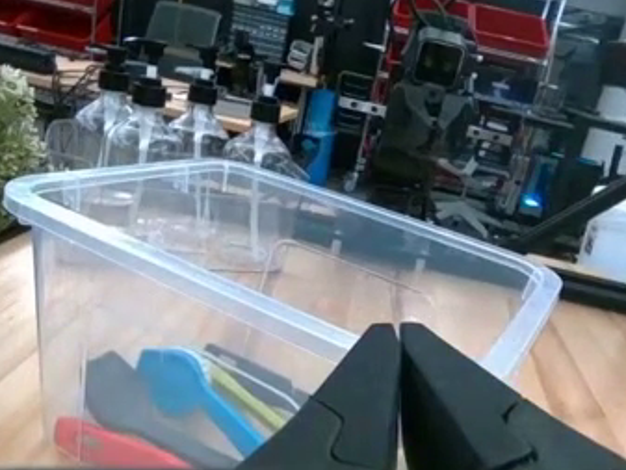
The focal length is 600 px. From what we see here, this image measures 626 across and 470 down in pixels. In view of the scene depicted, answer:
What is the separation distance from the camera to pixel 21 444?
0.343 metres

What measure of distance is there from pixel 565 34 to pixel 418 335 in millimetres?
4751

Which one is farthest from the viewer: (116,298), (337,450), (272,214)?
(272,214)

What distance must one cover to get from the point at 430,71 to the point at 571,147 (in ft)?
12.059

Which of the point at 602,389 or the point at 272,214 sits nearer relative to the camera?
the point at 272,214

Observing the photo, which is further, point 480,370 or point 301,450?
point 480,370

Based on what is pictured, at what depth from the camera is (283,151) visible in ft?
2.115

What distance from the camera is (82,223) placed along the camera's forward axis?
269 mm

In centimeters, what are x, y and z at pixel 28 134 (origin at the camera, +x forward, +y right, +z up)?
(39.6, -18.2, 6.4)

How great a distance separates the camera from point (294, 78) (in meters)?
4.480

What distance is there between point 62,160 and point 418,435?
607 mm

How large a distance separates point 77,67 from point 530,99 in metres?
3.156

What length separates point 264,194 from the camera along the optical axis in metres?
0.431

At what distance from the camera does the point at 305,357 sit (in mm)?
226

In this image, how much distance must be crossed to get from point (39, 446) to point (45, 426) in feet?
0.038

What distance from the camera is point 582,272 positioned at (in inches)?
32.75

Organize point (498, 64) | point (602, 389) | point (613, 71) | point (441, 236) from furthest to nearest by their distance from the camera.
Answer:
point (498, 64), point (613, 71), point (602, 389), point (441, 236)

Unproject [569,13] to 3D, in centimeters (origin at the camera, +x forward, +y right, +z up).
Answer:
(430.3, 186.7, 161.1)

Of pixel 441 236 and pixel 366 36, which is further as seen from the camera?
pixel 366 36

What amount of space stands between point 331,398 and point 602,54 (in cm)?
451.0

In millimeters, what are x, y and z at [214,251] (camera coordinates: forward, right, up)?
(456, -73, -13)

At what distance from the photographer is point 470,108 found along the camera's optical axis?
0.563 metres

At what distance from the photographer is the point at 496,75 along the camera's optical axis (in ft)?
14.128
